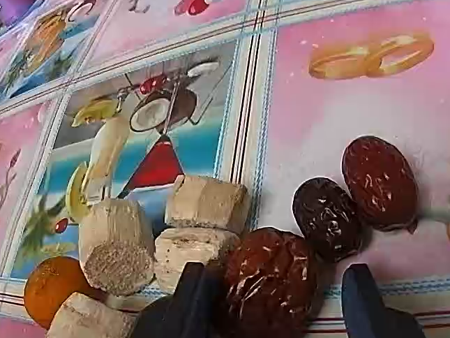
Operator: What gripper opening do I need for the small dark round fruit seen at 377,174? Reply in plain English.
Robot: Just about 19 millimetres.
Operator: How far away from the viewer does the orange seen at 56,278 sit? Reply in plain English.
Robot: Roughly 146 millimetres from the viewpoint.
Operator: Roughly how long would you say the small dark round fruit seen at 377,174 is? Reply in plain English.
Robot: 31 millimetres end to end.
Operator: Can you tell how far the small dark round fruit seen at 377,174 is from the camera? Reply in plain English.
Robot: 125 millimetres, roughly.
